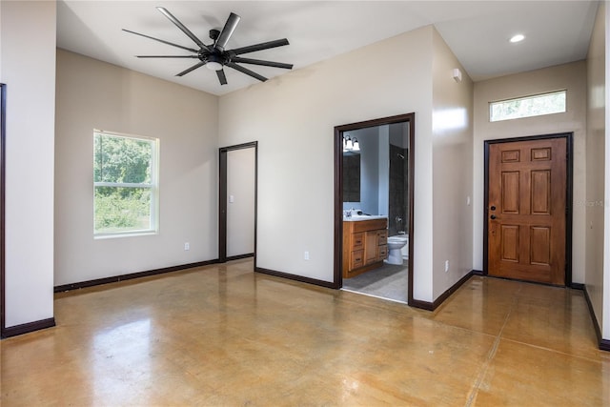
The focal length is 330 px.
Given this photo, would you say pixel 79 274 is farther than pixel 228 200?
No

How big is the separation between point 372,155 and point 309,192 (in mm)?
2694

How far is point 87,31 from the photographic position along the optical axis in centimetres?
342

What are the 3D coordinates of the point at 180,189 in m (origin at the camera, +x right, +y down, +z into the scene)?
(-1.94, -0.22, 5.07)

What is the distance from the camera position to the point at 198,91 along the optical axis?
17.3 feet

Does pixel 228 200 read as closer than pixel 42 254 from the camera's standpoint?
No

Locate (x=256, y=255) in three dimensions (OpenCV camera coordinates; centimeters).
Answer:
(-73, 80, 497)

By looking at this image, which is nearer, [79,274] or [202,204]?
[79,274]

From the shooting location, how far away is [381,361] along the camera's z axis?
2242 millimetres

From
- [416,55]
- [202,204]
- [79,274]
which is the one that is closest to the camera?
[416,55]

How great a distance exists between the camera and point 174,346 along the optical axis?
2.46 meters

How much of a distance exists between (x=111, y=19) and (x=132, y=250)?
2.83 meters

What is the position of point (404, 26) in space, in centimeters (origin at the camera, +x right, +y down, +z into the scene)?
(101, -180, 330)

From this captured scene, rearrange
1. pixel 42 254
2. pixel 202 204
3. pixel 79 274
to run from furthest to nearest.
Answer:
1. pixel 202 204
2. pixel 79 274
3. pixel 42 254

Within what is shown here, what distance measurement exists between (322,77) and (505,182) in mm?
2983

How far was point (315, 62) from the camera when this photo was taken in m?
4.20

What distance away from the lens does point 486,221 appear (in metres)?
4.80

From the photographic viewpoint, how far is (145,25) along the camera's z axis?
3.29 m

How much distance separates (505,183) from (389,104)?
2368mm

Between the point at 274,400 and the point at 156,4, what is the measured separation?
131 inches

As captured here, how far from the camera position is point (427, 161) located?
10.8 feet

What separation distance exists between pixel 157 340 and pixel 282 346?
0.99m

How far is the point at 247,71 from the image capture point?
11.4 ft
